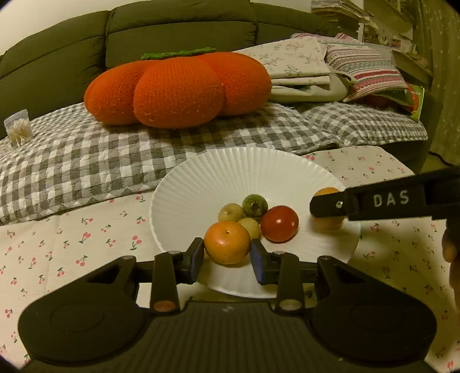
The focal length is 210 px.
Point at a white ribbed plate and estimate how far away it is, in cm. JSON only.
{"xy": [216, 172], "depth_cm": 26.5}
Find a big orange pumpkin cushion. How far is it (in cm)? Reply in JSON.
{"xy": [178, 89], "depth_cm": 24.6}
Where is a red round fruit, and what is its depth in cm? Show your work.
Pixel: (279, 224)
Endpoints: (260, 224), (298, 224)
Span in pixels = 298 − 260 = 38 px
Real span ≈ 3.7 cm
Distance = focal length × real span ÷ span in pixels = 210 × 3.7 ÷ 38 = 20.4 cm
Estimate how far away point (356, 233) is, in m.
0.167
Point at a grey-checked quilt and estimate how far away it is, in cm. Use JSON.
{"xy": [86, 160], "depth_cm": 25.1}
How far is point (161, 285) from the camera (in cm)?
7.3
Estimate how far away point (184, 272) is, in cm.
10.0
